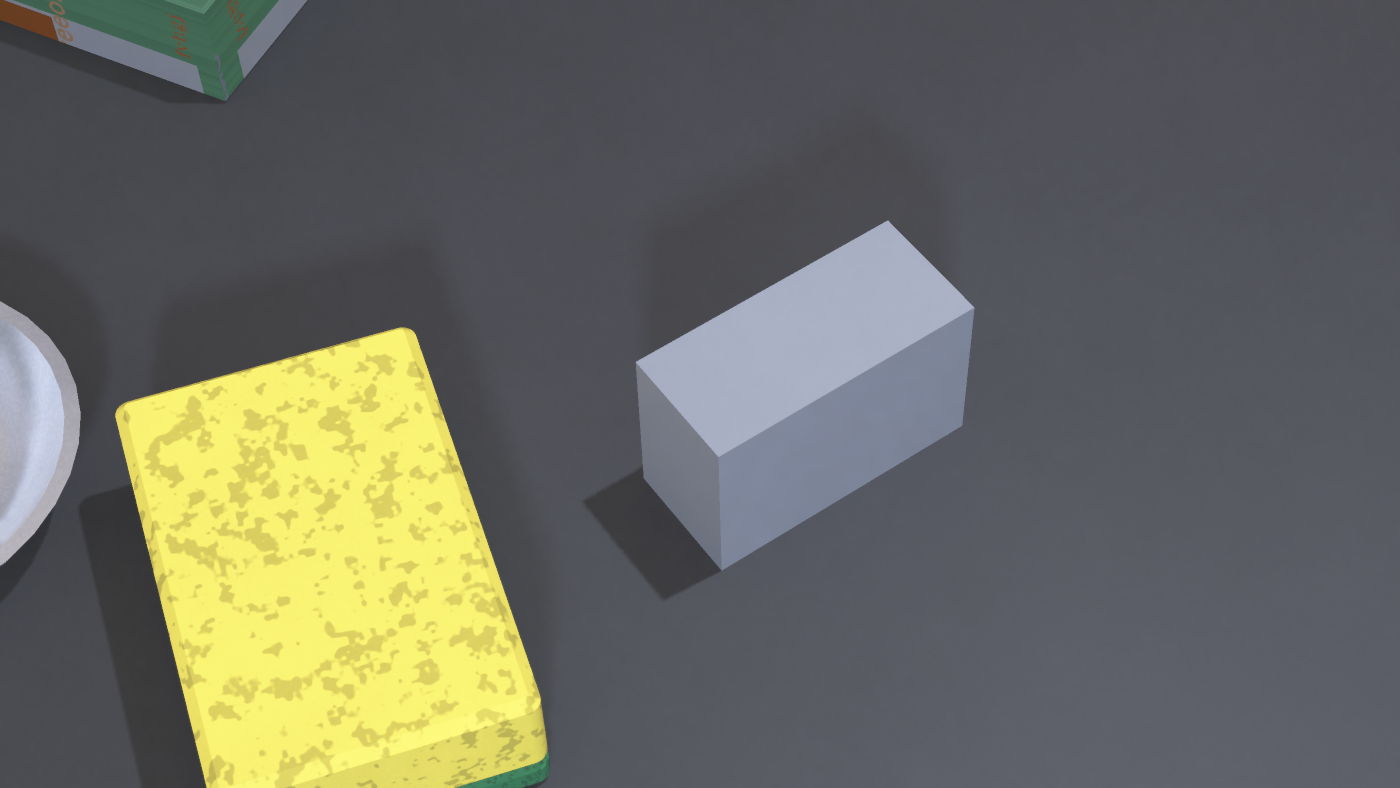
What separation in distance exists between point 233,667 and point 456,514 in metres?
0.047

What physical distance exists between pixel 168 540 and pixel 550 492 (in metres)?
0.074

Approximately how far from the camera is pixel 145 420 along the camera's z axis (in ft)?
1.483

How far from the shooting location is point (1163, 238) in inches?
19.98

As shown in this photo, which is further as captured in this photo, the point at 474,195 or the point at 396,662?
the point at 474,195

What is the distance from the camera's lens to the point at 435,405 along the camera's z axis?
45.4 cm

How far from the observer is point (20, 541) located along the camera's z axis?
1.479 ft

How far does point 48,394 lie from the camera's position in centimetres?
47.5

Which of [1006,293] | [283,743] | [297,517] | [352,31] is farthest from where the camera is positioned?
[352,31]

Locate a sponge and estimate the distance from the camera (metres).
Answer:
(331, 578), 0.431 metres

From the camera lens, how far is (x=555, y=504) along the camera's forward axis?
472mm

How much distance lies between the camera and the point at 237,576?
432 mm

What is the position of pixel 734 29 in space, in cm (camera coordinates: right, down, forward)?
(0.7, -7.9, 54.5)

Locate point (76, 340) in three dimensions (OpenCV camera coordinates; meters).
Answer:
(-0.123, -0.011, 0.498)

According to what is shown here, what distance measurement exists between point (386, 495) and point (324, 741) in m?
0.049

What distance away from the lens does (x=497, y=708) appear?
0.415 metres

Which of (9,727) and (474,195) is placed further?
(474,195)

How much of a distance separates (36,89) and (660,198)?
13.8 cm
